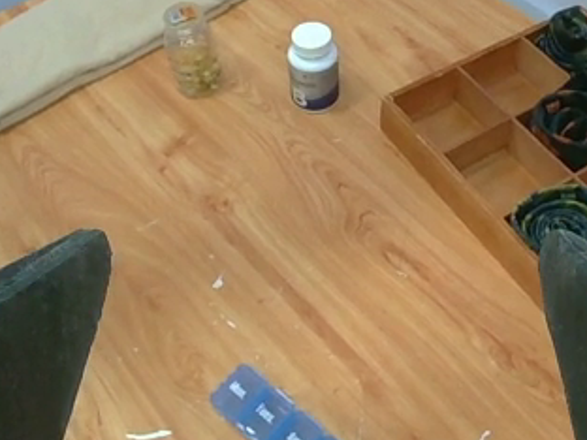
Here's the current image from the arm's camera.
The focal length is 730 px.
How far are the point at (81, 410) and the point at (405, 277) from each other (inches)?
11.0 inches
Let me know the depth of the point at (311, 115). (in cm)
75.2 centimetres
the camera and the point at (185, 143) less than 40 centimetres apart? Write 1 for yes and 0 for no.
0
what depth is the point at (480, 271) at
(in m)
0.634 metres
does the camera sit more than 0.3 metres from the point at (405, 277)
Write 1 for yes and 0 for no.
1
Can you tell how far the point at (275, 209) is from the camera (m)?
0.689 metres
